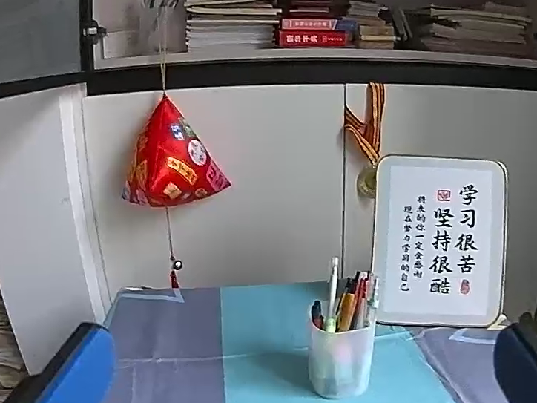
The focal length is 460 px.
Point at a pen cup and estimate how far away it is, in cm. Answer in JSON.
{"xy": [338, 356], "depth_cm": 45.2}
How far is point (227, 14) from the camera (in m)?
0.834
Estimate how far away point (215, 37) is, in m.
0.848
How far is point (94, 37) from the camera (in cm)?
77.5
